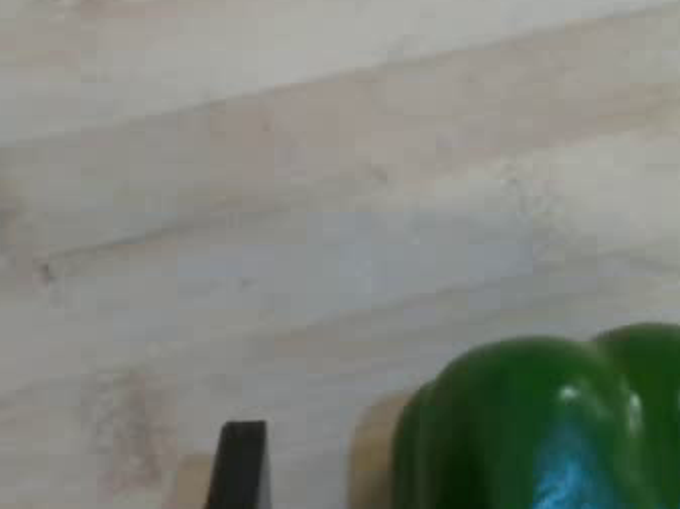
What distance separates the surface at (x=172, y=259) from the camera? Tell me briefly. Answer: 23.6cm, roughly.
Tell me how far into the scene the surface at (x=354, y=279) sits, measured from the camera. Answer in a sentence. Answer: It's about 23.8cm away.
Tell me the distance between the camera and the surface at (x=158, y=233). Tell me briefly. Answer: Looks like 23.8cm.
Find the depth of the surface at (x=13, y=267). Tell me briefly. Answer: Somewhere near 23.4cm.
Estimate depth: the surface at (x=297, y=11). Tell me briefly. Answer: 25.1cm from the camera.
What's the distance from my viewpoint to the surface at (x=47, y=67)? Tell me briefly. Answer: About 24.4cm.
Determine the distance from the surface at (x=297, y=11) to the surface at (x=354, y=279). Tell me briefly. Answer: 5.8cm or so.
